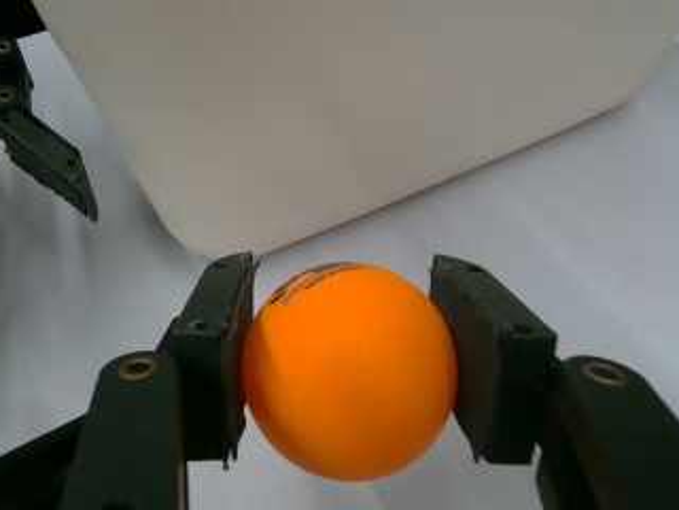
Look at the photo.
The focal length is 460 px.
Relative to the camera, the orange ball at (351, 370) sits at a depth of 66 millimeters.
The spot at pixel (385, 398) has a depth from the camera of 66 millimeters.
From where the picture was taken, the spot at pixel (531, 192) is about 215 millimeters away.
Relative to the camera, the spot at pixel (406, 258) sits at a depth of 197 millimeters.
